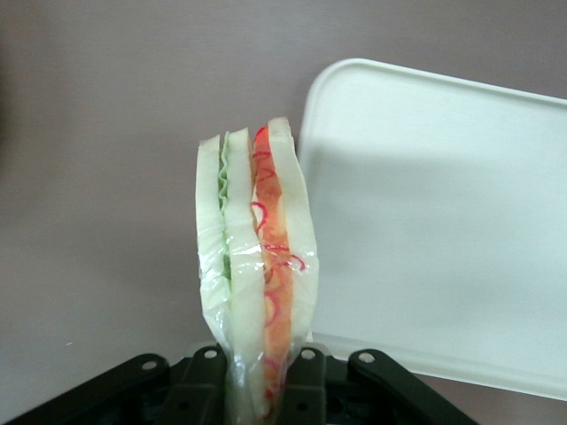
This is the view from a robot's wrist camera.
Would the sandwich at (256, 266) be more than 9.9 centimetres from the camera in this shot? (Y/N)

Y

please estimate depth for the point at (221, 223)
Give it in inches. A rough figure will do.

6 inches

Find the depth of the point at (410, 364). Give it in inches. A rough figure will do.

14 inches

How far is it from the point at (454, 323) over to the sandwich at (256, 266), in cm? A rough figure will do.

26 centimetres

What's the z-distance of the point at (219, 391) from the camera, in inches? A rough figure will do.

4 inches

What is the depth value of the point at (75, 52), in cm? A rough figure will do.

26 centimetres

